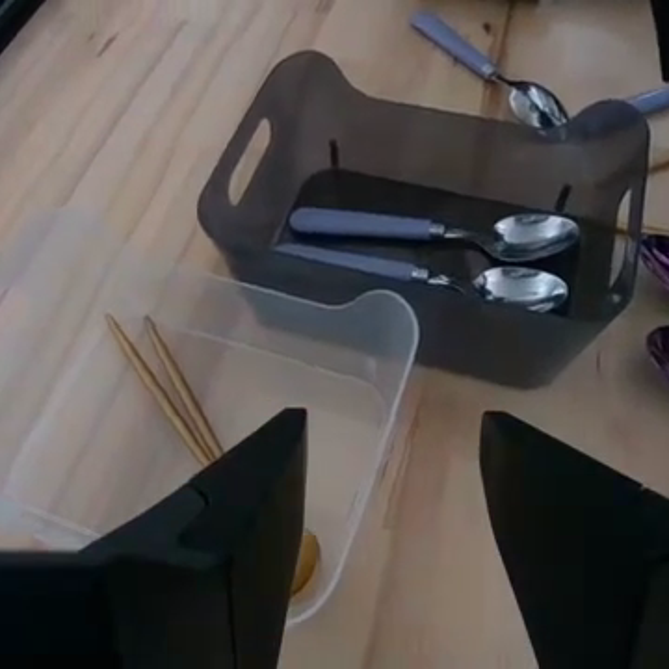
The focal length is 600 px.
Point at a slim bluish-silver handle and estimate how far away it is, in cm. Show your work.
Pixel: (314, 222)
Edges: (290, 220), (435, 227)
Span in pixels = sqrt((435 - 290)^2 + (227 - 220)^2) = 145 px
Actual span: about 8.6 cm
Distance = focal length * actual span / span in pixels = 600 * 8.6 / 145 = 35.6 cm
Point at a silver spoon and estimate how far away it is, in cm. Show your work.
Pixel: (528, 238)
Edges: (296, 232), (576, 239)
Span in pixels = sqrt((576 - 296)^2 + (239 - 232)^2) = 280 px
Actual span: about 15.9 cm
Distance = focal length * actual span / span in pixels = 600 * 15.9 / 280 = 34.1 cm
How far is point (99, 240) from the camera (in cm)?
37.2
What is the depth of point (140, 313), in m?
0.343
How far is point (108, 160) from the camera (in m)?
0.407
